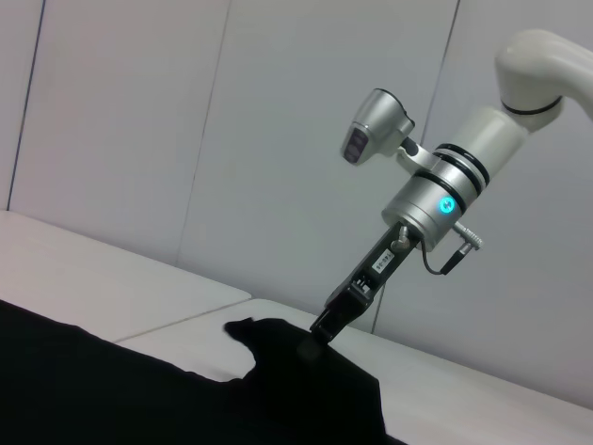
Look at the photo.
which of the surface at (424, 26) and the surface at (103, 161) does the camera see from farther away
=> the surface at (103, 161)
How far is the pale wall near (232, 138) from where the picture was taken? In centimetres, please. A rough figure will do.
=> 97 centimetres
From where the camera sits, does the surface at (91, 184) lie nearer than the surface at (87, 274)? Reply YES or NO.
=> NO
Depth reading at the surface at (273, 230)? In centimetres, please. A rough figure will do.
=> 95 centimetres
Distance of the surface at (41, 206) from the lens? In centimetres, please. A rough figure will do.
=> 109 centimetres
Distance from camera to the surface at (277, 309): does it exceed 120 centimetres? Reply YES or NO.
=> NO
